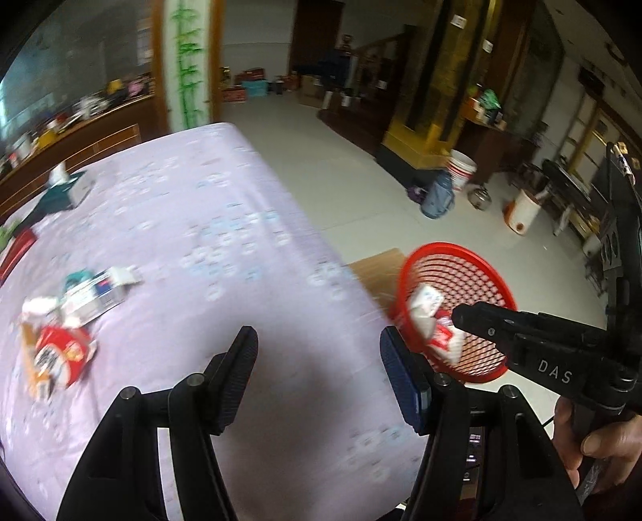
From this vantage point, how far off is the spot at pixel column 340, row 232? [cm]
about 149.2 centimeters
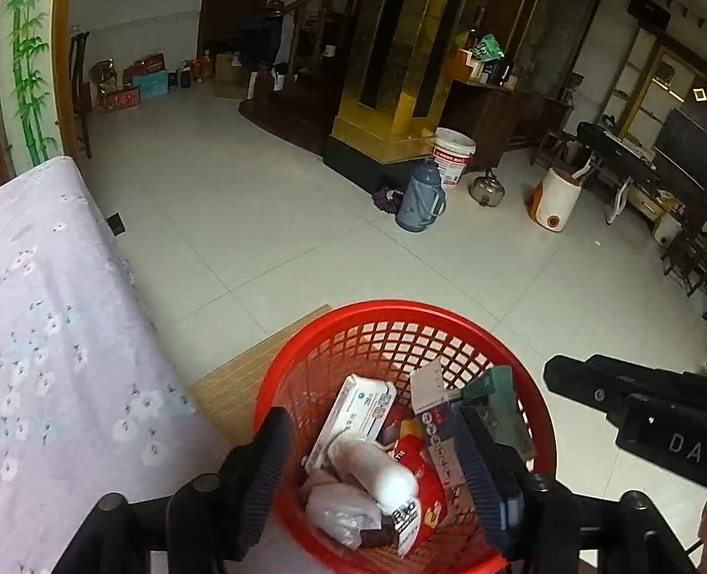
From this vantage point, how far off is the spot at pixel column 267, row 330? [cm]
about 120.3 centimeters
